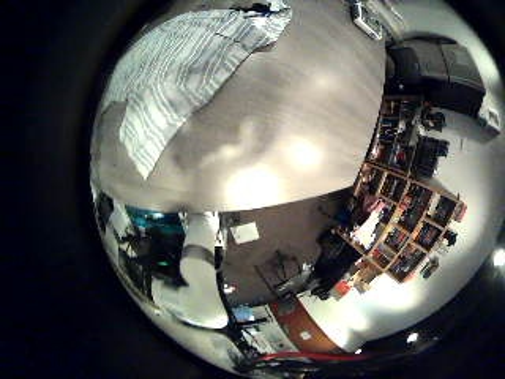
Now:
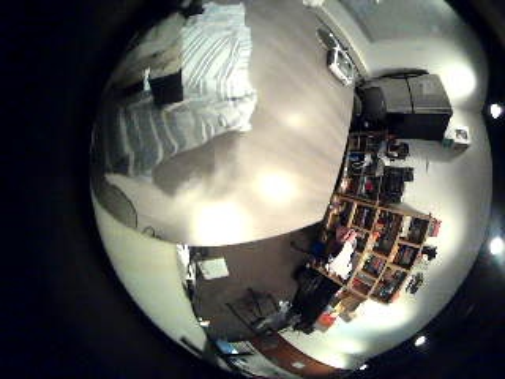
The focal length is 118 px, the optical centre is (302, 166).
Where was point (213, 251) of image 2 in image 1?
[246, 215]
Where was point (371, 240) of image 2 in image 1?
[397, 213]
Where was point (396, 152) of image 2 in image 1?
[432, 121]
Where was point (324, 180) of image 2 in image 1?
[358, 143]
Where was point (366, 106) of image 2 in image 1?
[399, 68]
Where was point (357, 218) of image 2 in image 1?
[386, 188]
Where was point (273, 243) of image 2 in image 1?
[302, 207]
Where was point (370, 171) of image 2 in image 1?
[403, 139]
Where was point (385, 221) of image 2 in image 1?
[414, 195]
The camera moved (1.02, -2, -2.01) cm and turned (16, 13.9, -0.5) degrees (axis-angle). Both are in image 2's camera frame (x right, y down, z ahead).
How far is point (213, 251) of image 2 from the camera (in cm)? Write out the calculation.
Same point in image 1: (246, 215)
Lens distortion: too large to triangulate
Depth: about 77.5 cm
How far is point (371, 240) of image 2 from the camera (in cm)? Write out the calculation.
Same point in image 1: (397, 213)
Lens distortion: too large to triangulate
Depth: about 140.5 cm
